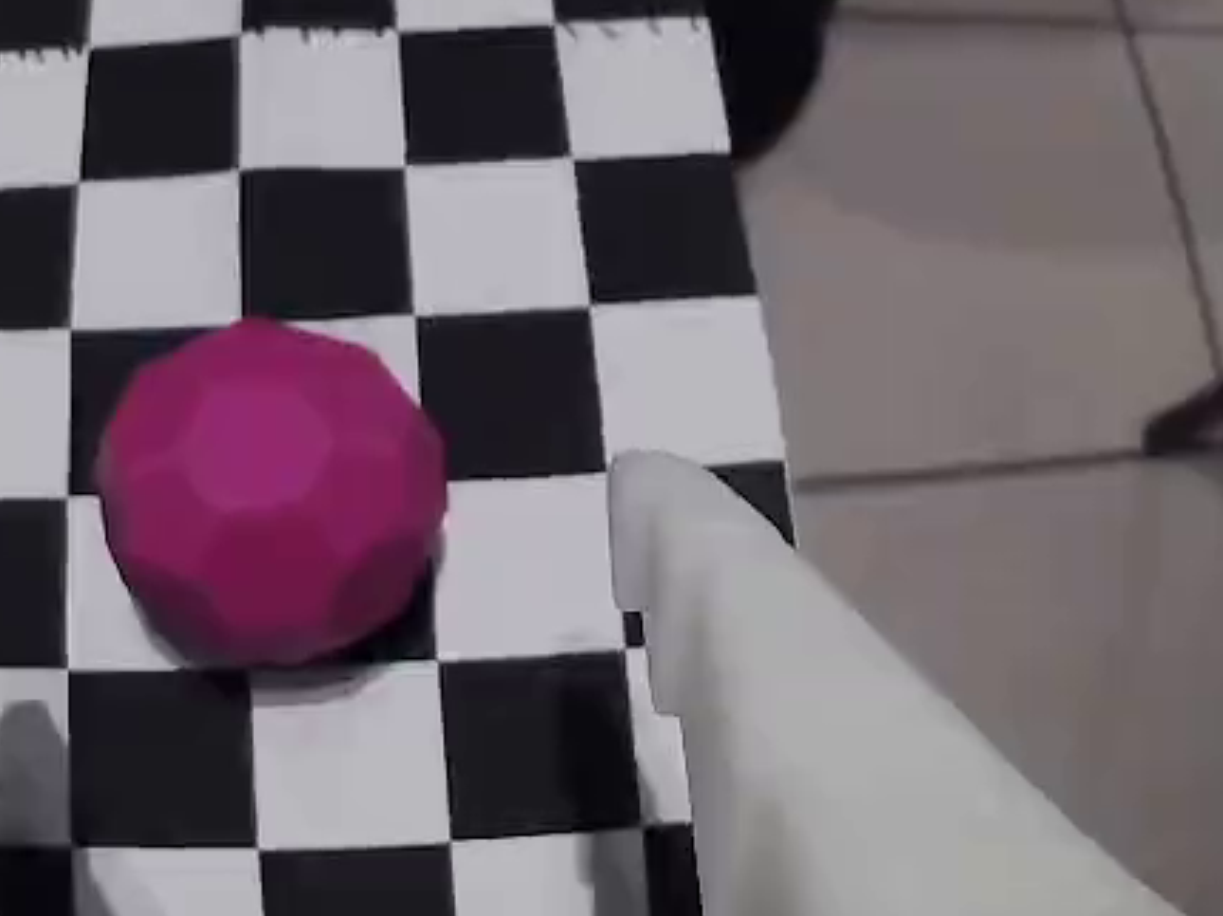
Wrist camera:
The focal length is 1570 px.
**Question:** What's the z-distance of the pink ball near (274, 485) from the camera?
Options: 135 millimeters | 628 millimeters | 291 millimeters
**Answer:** 135 millimeters

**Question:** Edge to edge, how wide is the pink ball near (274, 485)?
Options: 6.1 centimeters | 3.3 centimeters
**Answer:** 3.3 centimeters

